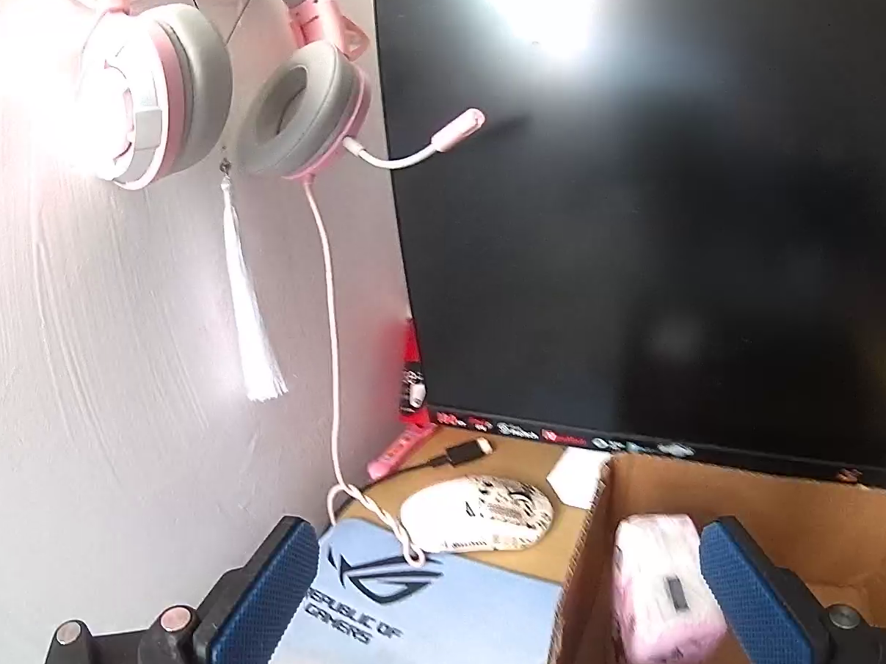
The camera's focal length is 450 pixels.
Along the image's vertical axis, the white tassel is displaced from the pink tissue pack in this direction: up.
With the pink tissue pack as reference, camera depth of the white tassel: farther.
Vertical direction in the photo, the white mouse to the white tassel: up.
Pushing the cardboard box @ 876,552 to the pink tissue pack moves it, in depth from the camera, closer
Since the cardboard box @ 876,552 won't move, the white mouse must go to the right in the image to meet it.
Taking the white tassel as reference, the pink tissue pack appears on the right side in the photo.
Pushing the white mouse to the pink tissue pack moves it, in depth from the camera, closer
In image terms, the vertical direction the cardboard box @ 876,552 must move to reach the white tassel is up.
